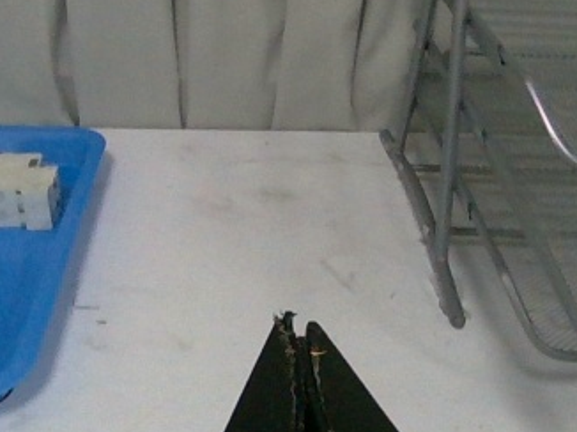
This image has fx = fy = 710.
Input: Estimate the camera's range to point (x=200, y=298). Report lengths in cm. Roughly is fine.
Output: Approximately 51 cm.
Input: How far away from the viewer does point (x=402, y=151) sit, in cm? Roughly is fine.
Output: Point (x=402, y=151) sits about 69 cm away.
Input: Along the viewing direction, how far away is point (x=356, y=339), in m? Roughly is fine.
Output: Depth: 0.49 m.
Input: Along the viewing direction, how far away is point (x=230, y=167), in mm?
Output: 678 mm from the camera.
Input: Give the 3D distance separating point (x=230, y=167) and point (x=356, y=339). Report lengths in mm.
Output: That's roughly 252 mm.
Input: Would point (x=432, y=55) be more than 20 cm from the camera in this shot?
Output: Yes
